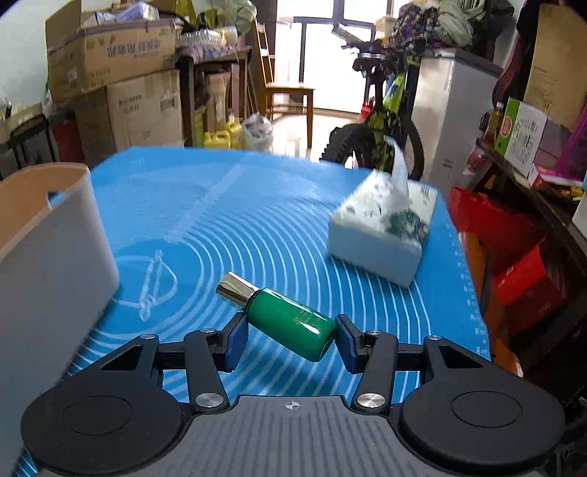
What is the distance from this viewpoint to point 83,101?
2.097ft

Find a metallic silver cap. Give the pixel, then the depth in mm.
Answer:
(236, 289), 143 mm

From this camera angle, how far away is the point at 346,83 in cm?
243.9

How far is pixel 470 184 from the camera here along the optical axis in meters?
0.90

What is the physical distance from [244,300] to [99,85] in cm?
91.6

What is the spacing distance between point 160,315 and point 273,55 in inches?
88.33

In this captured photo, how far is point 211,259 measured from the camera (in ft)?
0.86

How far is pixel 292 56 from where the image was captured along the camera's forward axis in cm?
227.9

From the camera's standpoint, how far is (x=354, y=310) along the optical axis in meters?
0.22

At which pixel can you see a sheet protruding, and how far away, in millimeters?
(381,235), 225 millimeters

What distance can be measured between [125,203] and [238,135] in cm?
133.0

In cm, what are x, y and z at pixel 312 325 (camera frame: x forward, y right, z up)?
(12.3, 0.9, -3.1)

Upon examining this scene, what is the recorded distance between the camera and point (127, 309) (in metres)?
0.21

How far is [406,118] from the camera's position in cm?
104.1

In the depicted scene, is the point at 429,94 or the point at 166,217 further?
the point at 429,94

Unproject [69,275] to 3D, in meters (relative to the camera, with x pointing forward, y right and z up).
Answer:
(0.149, -0.160, -0.011)

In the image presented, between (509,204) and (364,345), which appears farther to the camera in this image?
(509,204)

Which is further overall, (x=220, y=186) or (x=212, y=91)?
(x=212, y=91)

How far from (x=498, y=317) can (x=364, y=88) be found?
2763 millimetres
